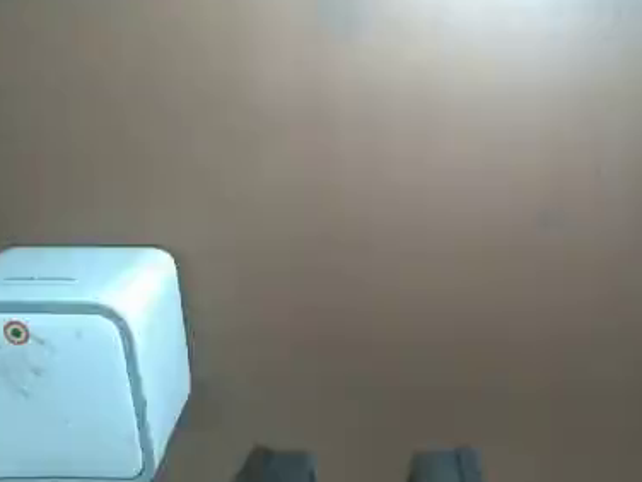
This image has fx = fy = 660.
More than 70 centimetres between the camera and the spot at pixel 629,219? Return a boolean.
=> False
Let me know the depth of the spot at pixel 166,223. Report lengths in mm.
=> 541
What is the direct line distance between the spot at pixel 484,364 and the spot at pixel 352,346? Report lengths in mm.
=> 115
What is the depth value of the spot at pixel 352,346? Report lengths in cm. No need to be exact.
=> 57
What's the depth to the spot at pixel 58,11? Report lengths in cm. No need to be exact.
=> 49
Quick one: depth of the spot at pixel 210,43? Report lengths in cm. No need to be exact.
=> 49
